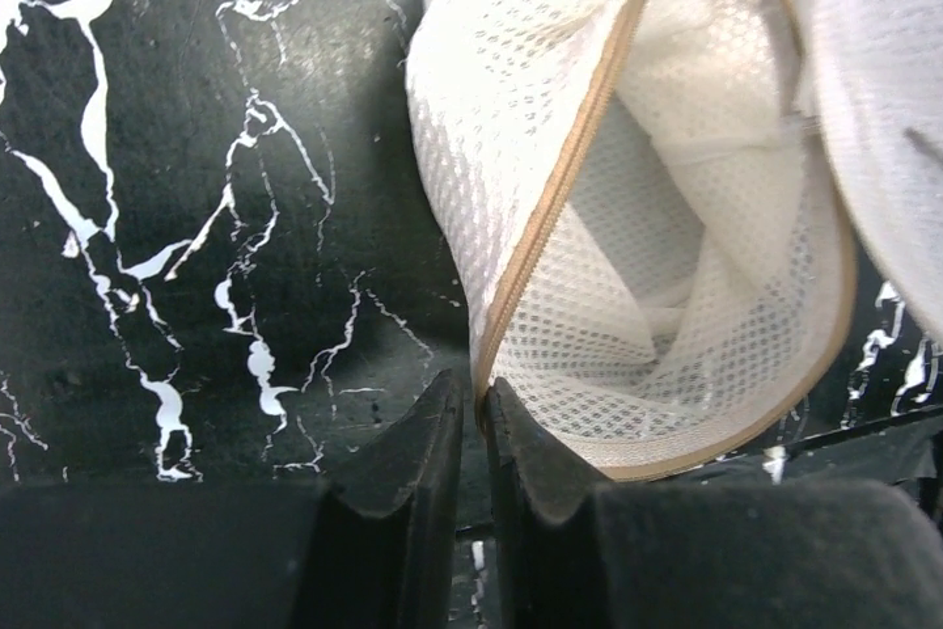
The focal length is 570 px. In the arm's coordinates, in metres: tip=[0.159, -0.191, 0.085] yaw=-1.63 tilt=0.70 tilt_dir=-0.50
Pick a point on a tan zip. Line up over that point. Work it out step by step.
Tan zip: pixel (616, 49)
Spot straight below the gripper: (411, 323)
Gap right in the image ≈ 0.028 m
Gap up in the image ≈ 0.081 m
Image right, in the arm's axes = (cos(yaw), sin(yaw)) = (cos(-1.63), sin(-1.63)) = (-0.059, -0.998)
Image up, in the arm's axes = (-sin(yaw), cos(yaw)) = (0.998, -0.059)
Move = gap right × image right + gap up × image up = 0.028 × (-0.059, -0.998) + 0.081 × (0.998, -0.059) = (0.079, -0.033) m
Target = tip + move = (0.159, -0.191) + (0.079, -0.033) = (0.238, -0.224) m
Distance to move = √(0.079² + (-0.033)²) = 0.086 m
Lined up already (within 0.02 m)? 0.086 ≥ 0.02, so no
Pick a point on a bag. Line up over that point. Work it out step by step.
Bag: pixel (624, 167)
Spot straight below the gripper: (411, 323)
Gap right in the image ≈ 0.083 m
Gap up in the image ≈ 0.057 m
Image right, in the arm's axes = (cos(yaw), sin(yaw)) = (cos(-1.63), sin(-1.63)) = (-0.059, -0.998)
Image up, in the arm's axes = (-sin(yaw), cos(yaw)) = (0.998, -0.059)
Move = gap right × image right + gap up × image up = 0.083 × (-0.059, -0.998) + 0.057 × (0.998, -0.059) = (0.052, -0.086) m
Target = tip + move = (0.159, -0.191) + (0.052, -0.086) = (0.211, -0.277) m
Distance to move = √(0.052² + (-0.086)²) = 0.100 m
Lined up already (within 0.02 m)? 0.100 ≥ 0.02, so no
